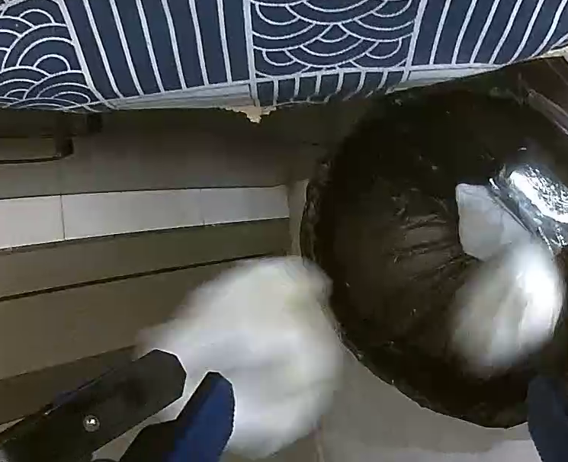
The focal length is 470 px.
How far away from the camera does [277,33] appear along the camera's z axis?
19.0 cm

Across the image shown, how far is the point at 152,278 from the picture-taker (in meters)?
0.87

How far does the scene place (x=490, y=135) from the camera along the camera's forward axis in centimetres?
30.9

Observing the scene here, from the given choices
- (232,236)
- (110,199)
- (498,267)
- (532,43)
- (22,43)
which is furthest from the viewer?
(232,236)

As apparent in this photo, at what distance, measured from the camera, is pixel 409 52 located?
0.20 metres

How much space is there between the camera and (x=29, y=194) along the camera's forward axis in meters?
0.70

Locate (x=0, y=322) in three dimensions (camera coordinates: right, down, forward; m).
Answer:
(-0.472, 0.136, 0.654)

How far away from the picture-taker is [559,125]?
247 mm

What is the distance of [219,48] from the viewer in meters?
0.19

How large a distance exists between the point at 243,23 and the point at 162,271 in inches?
29.76

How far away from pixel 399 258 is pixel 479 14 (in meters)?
0.25

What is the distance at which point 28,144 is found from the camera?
38.6 cm

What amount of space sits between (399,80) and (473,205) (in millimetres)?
189

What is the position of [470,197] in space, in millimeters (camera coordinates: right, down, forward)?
(155, -30, 371)

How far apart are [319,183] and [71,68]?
0.22m

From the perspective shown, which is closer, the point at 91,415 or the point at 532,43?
the point at 91,415

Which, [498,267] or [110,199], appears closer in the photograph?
[498,267]

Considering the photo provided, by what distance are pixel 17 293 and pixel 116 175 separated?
26.7 cm

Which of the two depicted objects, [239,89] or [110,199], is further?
[110,199]

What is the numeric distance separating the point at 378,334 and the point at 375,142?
0.511ft

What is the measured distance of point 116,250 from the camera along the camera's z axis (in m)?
0.82

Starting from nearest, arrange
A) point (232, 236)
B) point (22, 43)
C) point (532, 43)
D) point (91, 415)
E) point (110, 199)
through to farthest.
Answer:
point (91, 415) → point (22, 43) → point (532, 43) → point (110, 199) → point (232, 236)

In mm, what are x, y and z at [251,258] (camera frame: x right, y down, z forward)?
(-73, 60, 1053)
